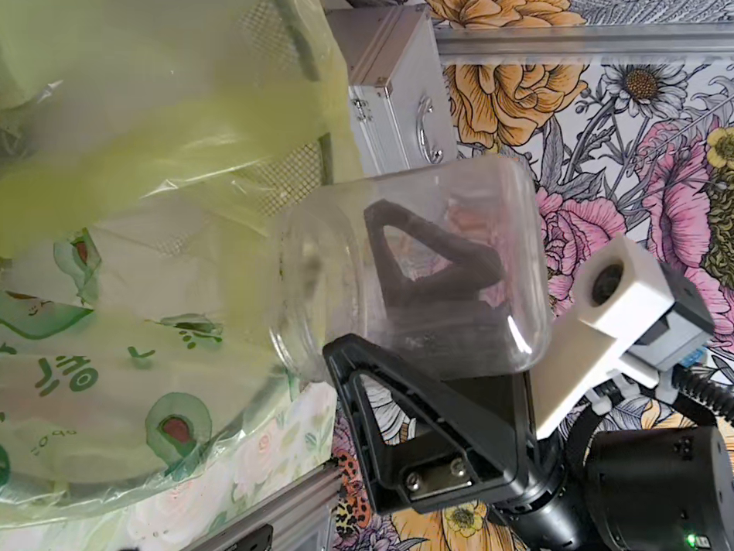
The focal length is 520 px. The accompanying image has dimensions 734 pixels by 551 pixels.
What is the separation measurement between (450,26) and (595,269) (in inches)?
28.71

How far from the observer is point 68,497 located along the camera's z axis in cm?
19.1

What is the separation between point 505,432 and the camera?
0.20 m

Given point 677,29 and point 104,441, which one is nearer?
point 104,441

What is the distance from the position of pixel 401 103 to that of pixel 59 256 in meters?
0.43

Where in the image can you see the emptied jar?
(404, 254)

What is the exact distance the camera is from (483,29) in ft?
2.74

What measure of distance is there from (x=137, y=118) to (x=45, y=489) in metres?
0.20

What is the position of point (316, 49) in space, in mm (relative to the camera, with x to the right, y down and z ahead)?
(-26, -113, 286)

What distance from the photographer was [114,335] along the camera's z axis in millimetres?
282

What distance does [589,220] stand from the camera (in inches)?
31.39

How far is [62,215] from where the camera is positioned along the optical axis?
0.30 metres

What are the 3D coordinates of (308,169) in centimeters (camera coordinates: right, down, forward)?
(-3.4, -5.9, 31.9)

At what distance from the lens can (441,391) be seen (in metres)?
0.19

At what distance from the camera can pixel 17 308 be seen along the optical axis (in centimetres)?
29.3

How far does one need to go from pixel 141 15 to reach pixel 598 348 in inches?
9.74

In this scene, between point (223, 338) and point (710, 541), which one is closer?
point (710, 541)

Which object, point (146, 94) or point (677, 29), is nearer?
point (146, 94)
